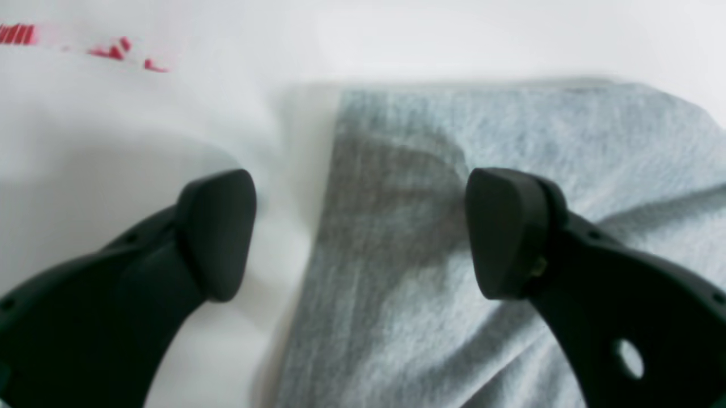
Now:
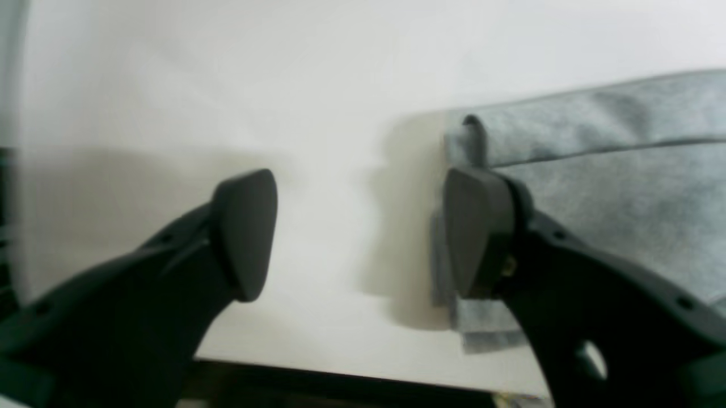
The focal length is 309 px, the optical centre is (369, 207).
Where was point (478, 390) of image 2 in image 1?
out of view
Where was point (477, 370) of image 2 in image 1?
out of view
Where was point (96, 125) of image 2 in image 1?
out of view
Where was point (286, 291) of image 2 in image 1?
out of view
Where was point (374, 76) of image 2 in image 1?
out of view
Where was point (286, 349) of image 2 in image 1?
out of view
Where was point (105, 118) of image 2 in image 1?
out of view
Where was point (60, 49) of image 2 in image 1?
out of view
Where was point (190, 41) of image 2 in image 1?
out of view
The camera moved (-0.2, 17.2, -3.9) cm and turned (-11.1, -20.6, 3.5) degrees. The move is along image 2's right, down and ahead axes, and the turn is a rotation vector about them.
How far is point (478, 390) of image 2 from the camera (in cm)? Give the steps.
In image 1: out of view, so can't triangulate
Depth ~ 20.0 cm
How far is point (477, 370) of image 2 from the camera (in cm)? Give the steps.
In image 1: out of view, so can't triangulate
Depth ~ 19.9 cm
